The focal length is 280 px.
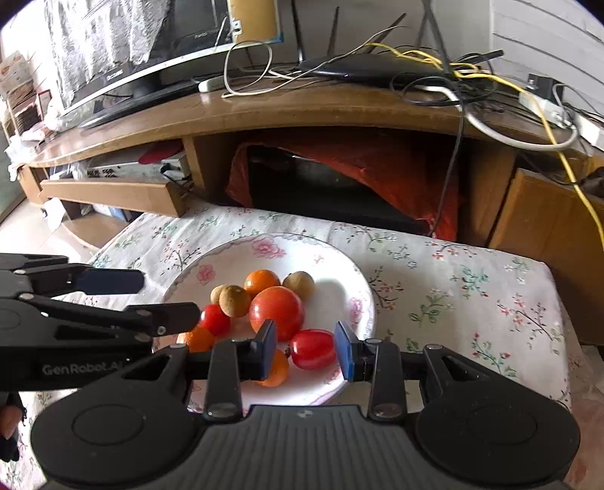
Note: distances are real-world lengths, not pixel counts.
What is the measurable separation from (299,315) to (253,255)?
9.9cm

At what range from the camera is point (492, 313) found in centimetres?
21.5

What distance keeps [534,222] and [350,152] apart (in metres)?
0.249

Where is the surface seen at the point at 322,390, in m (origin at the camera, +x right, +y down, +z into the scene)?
(0.012, 0.085, 0.173)

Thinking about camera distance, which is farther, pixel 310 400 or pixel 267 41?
pixel 267 41

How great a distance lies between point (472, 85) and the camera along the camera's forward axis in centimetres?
27.1

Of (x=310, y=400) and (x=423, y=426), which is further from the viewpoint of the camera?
(x=310, y=400)

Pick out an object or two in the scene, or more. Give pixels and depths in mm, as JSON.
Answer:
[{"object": "flower-patterned tablecloth", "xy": [452, 294], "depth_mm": 238}, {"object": "oblong red cherry tomato", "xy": [313, 348], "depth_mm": 190}, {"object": "big round red tomato", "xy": [278, 310], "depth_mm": 203}, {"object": "shallow white floral-printed plate", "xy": [351, 297], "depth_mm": 230}]

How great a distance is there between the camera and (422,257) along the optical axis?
0.276 metres

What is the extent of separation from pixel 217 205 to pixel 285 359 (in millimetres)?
273

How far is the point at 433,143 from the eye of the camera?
418 millimetres

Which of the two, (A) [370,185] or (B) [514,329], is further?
(A) [370,185]

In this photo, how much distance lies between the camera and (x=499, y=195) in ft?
1.008

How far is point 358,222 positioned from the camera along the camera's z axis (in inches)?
14.98

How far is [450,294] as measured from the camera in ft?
0.781

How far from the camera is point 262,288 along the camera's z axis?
0.751ft

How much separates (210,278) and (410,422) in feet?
0.802

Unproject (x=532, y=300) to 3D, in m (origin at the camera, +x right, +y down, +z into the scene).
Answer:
(0.227, 0.038, 0.210)
